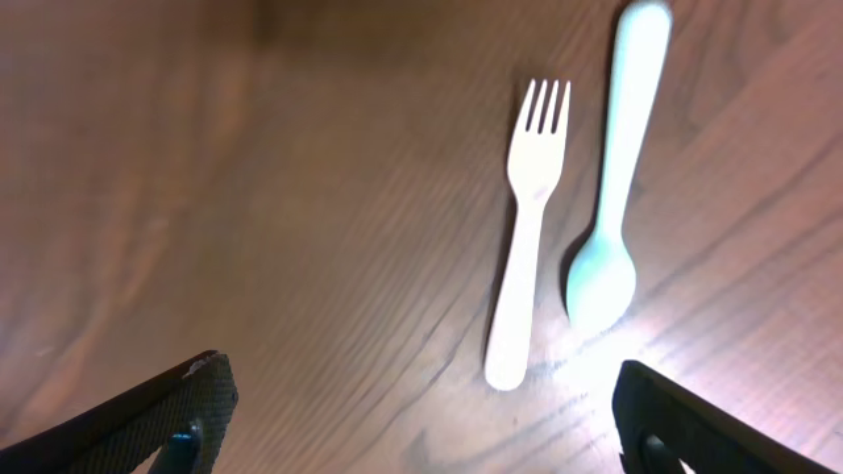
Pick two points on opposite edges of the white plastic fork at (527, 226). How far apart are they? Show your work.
Actual span ≈ 16.1 cm
Endpoints: (509, 388), (544, 82)
Span in the image = sqrt((544 - 509)^2 + (388 - 82)^2) = 308 px
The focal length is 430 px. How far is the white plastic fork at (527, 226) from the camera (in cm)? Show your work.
Depth = focal length * actual span / span in the image = 430 * 16.1 / 308 = 22.5 cm
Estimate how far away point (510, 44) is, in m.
0.196
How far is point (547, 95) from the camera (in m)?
0.201
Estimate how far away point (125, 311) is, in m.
0.245
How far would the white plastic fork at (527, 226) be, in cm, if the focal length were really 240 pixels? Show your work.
Depth = focal length * actual span / span in the image = 240 * 16.1 / 308 = 12.5 cm
